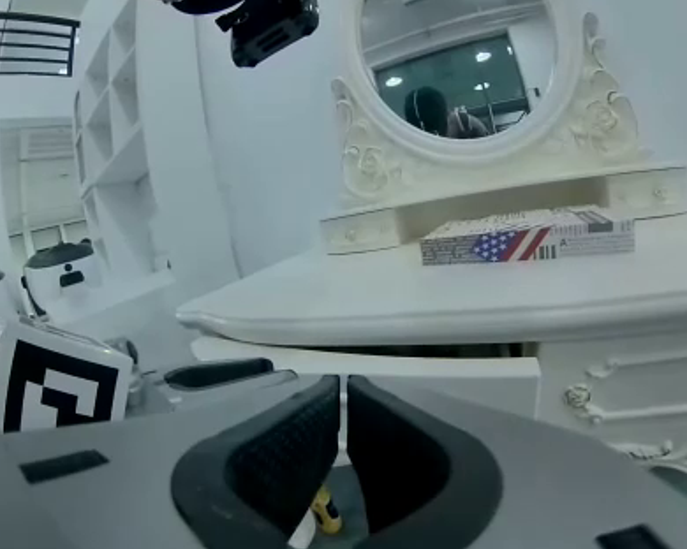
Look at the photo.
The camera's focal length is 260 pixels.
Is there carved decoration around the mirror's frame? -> Yes, there is.
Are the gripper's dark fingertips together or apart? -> The dark fingertips are nearly together, with only a thin gap at their tips.
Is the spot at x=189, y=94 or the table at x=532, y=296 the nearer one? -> table at x=532, y=296
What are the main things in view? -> A white dressing table with a mirror, a patterned box, white shelves, a black-and-white marker and a gripper are in view.
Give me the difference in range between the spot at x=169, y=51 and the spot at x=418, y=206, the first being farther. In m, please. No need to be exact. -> 0.17
